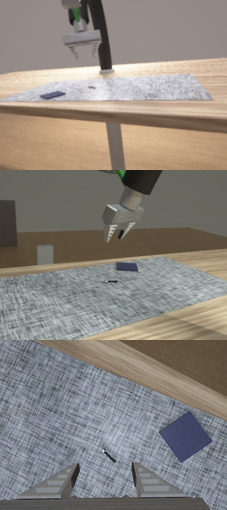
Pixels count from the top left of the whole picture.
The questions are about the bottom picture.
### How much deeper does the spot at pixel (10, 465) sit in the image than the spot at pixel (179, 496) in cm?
about 16.6 centimetres

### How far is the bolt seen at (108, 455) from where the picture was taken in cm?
about 25.4 centimetres

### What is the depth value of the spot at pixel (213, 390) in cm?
about 25.8 centimetres

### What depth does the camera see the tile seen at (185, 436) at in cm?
about 25.0 centimetres

